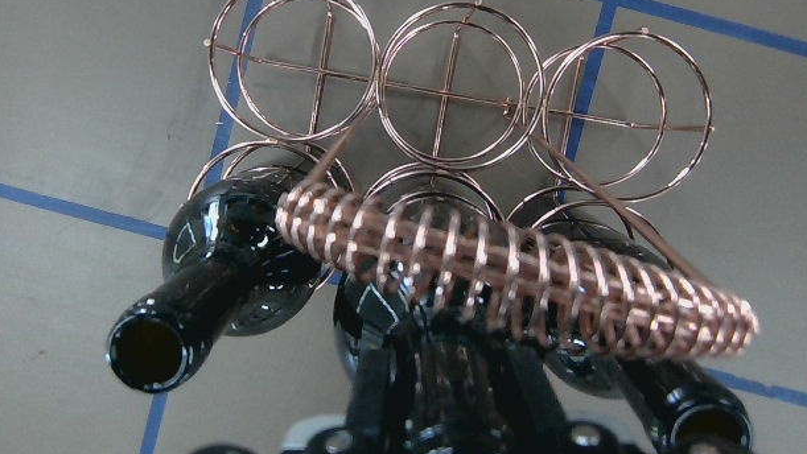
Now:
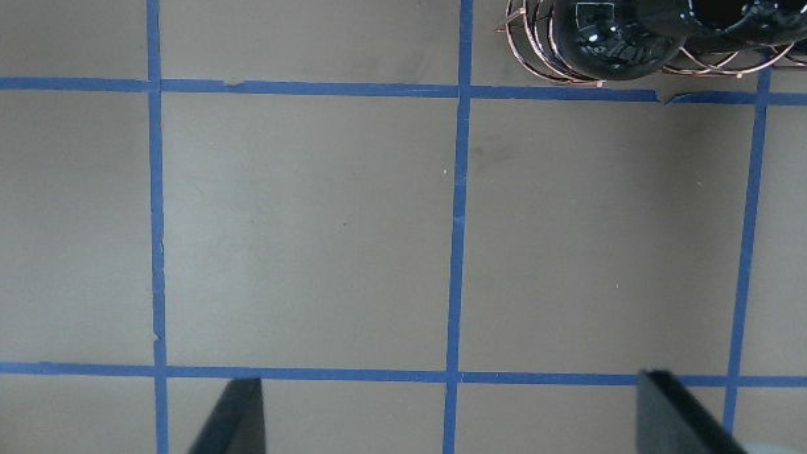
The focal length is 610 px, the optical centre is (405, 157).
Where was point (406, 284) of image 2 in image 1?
[94, 432]
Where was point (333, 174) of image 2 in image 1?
[40, 296]
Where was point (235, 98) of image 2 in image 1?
out of view
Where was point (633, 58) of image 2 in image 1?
hidden
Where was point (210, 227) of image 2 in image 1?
out of view
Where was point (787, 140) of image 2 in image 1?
hidden
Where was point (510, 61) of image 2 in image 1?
hidden
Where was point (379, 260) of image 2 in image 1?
[71, 399]
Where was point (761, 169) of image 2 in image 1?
hidden
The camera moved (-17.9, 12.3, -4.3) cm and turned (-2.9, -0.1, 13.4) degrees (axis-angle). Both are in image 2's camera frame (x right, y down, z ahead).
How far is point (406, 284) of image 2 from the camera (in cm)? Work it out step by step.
In image 1: (94, 432)
Lens distortion: small
With the camera's turn undone = (94, 432) rotated by (2.9, 0.1, -13.4) degrees = (170, 458)
Shift in x = 170 - 406 = -236 px
Pixels from centre = 170 - 405 = -235 px
Depth = (focal length × move right - pixels from centre × move ahead) / shift = (610 × (-17.9) - (-235) × (-4.3)) / (-236) = (-10919 - 1010.5) / (-236) = -11929.5 / (-236) = 50.5 cm
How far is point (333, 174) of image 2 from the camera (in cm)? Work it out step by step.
In image 1: (40, 296)
Lens distortion: small
With the camera's turn undone = (40, 296) rotated by (2.9, 0.1, -13.4) degrees = (84, 343)
Shift in x = 84 - 333 = -249 px
Pixels from centre = 84 - 405 = -321 px
Depth = (focal length × move right - pixels from centre × move ahead) / shift = (610 × (-17.9) - (-321) × (-4.3)) / (-249) = (-10919 - 1380.3) / (-249) = -12299.3 / (-249) = 49.4 cm
